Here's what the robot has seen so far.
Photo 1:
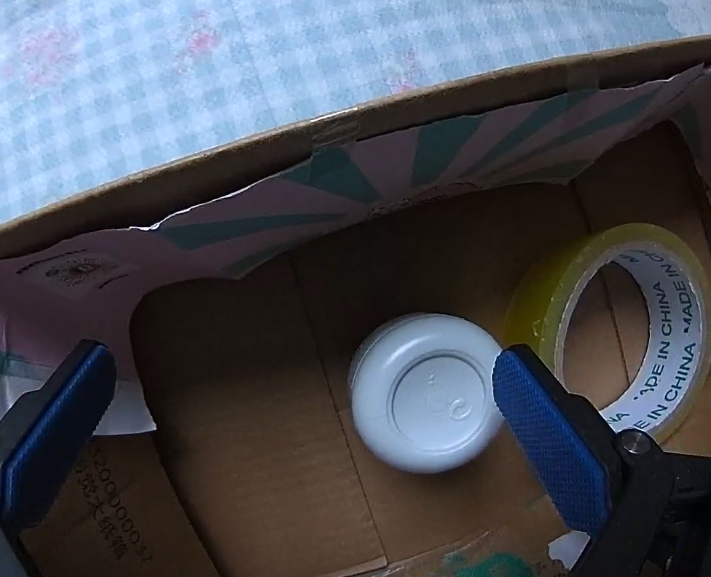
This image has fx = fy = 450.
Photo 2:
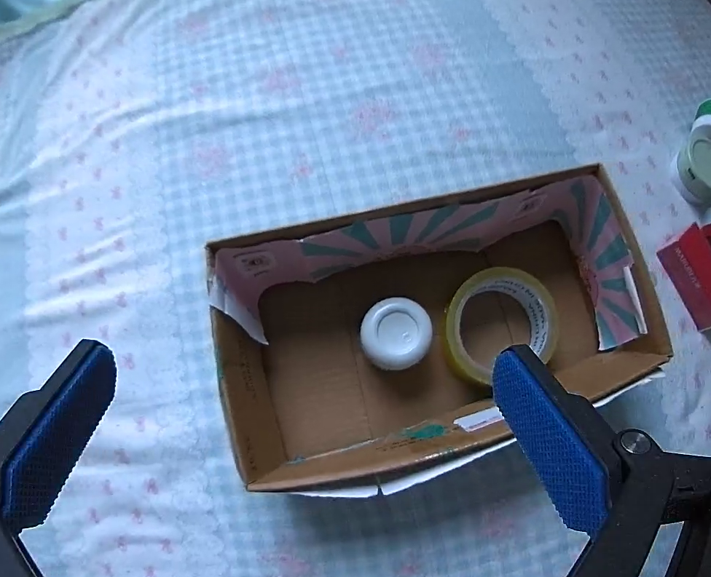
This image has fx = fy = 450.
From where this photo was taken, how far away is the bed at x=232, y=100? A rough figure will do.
The bed at x=232, y=100 sits about 17 inches away.

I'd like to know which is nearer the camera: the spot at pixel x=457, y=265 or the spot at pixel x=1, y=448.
The spot at pixel x=1, y=448.

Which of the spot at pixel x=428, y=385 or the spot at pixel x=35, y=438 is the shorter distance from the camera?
Looks like the spot at pixel x=35, y=438.

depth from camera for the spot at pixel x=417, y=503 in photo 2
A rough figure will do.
Approximately 14 inches.

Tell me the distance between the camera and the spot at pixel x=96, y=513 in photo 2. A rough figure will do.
I'd say 13 inches.

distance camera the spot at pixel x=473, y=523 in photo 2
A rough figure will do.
Roughly 13 inches.

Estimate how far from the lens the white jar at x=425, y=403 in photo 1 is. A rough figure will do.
Close to 5 inches.

